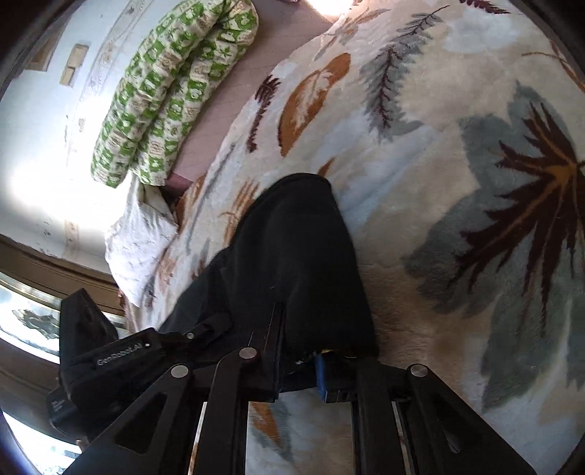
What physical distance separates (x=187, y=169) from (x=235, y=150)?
0.689 ft

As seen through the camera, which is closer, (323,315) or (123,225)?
(323,315)

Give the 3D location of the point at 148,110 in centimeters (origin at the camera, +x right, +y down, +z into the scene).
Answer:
(-28.3, -26.6, 29.2)

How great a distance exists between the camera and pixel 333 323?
0.306 ft

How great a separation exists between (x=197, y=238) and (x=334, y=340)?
0.347 m

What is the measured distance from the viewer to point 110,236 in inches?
24.93

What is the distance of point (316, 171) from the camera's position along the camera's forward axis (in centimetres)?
18.2

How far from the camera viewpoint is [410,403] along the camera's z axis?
0.056m

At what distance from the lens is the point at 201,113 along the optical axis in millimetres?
396

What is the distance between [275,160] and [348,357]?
0.221 metres

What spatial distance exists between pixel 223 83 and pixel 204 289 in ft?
1.397

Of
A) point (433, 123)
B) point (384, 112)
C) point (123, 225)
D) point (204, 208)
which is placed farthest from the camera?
point (123, 225)

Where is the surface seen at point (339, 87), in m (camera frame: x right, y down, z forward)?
(0.044, -0.175, 0.191)

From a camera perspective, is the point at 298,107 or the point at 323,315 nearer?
the point at 323,315

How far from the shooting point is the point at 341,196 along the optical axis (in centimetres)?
15.2

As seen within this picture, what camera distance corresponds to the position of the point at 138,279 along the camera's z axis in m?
0.538

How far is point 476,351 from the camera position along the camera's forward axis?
0.215 ft

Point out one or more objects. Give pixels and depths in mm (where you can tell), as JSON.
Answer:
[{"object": "pants", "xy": [292, 249]}, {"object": "blanket", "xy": [456, 145], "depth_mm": 94}]
